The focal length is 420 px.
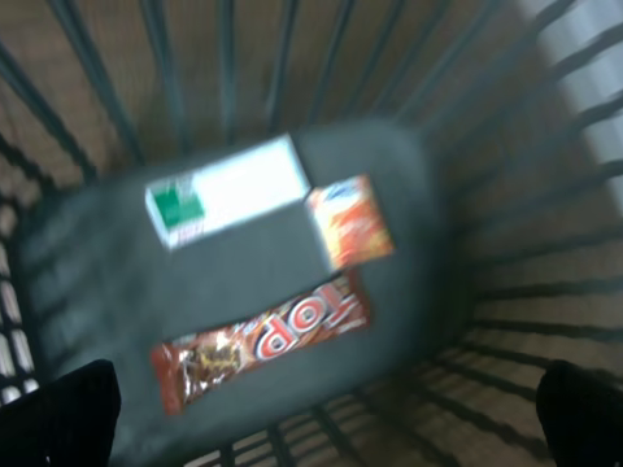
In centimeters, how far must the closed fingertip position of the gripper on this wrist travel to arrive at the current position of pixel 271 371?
26.6

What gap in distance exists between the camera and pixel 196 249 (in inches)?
13.92

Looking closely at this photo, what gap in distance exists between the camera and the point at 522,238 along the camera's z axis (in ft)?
1.07

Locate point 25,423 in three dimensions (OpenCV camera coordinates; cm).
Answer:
(-4.5, 3.0, 6.8)

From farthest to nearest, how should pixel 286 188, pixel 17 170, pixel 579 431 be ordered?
1. pixel 286 188
2. pixel 17 170
3. pixel 579 431

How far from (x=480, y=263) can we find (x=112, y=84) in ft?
1.04

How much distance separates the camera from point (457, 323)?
1.249 feet

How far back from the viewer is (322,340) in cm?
35.8

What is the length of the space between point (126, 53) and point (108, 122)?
0.221 feet

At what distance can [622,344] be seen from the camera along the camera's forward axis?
24.9 cm

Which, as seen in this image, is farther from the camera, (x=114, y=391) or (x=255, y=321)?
(x=255, y=321)

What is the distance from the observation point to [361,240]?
37.8 cm

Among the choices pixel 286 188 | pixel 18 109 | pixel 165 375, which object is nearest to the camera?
pixel 18 109

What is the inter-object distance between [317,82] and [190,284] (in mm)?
187

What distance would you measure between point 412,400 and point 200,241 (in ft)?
0.68

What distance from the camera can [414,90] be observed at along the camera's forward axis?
13.32 inches

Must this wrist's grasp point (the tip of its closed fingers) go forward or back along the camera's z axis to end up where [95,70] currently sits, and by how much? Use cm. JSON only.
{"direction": "forward", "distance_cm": 13.0}

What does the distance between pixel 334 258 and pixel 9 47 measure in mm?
261

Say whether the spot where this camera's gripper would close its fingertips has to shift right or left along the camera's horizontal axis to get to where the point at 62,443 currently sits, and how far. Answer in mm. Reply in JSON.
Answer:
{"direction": "left", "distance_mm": 48}

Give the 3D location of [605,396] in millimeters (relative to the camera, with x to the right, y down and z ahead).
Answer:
(53, 29, 73)

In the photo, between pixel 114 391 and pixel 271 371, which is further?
pixel 271 371

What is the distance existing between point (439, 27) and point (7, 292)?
0.34 m

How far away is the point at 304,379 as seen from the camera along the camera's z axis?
349 mm

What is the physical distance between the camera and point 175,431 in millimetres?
323

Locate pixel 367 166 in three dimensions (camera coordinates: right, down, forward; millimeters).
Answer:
(54, -64, 400)

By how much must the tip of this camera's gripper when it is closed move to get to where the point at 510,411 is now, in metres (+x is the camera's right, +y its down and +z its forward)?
(0.116, 0.073, 0.150)
